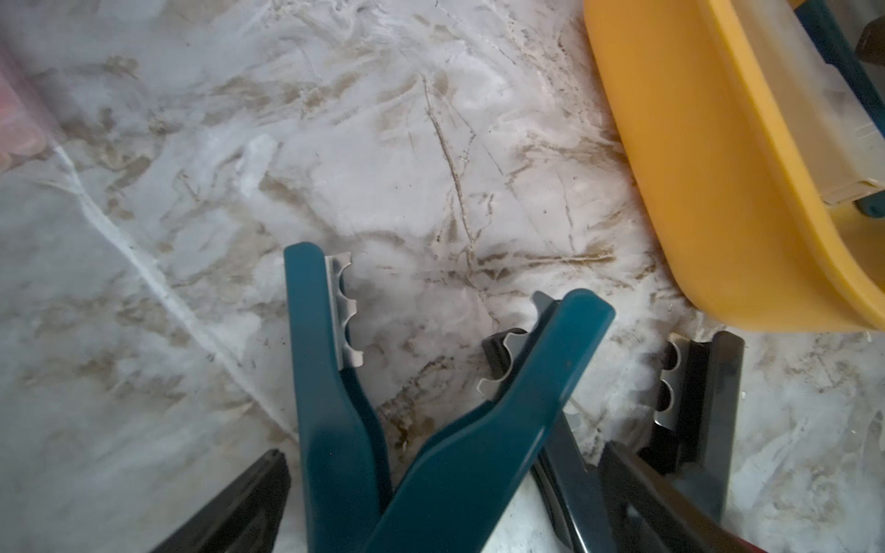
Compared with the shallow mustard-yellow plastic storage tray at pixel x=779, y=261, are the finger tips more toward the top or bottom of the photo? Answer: The finger tips are nearer the bottom of the photo than the shallow mustard-yellow plastic storage tray at pixel x=779, y=261.
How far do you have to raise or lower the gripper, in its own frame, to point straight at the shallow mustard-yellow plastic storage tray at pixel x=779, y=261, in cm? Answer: Move 5 centimeters up.
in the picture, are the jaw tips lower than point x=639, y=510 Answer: No.
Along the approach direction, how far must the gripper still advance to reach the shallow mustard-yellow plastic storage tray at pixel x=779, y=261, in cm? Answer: That'd be 4 centimeters.
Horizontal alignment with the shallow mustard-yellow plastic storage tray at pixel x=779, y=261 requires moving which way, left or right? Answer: Right, judging by the image.
